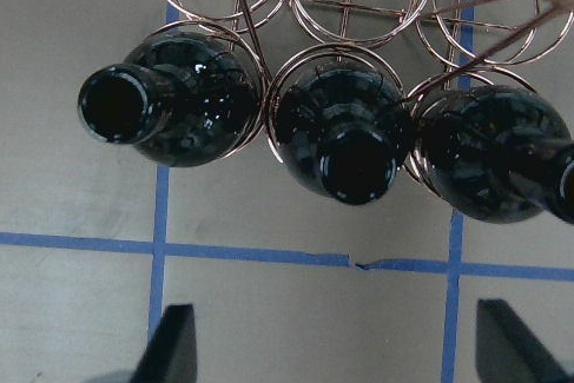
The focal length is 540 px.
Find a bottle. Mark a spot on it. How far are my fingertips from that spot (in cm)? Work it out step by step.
Where the fingertips would meet: at (333, 321), depth ≈ 16.0 cm
Bottle: at (503, 158), depth ≈ 24.2 cm
Forward = object depth - fingertip depth = 24.2 - 16.0 = 8.2 cm
Right of the fingertips ≈ 8.1 cm
Down from the fingertips ≈ -4.1 cm
Total distance = sqrt(forward^2 + right^2 + down^2) = sqrt(8.2^2 + 8.1^2 + (-4.1)^2) = 12.2 cm
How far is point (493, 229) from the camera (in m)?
0.43
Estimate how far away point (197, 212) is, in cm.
44.0
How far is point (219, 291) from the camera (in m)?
0.44
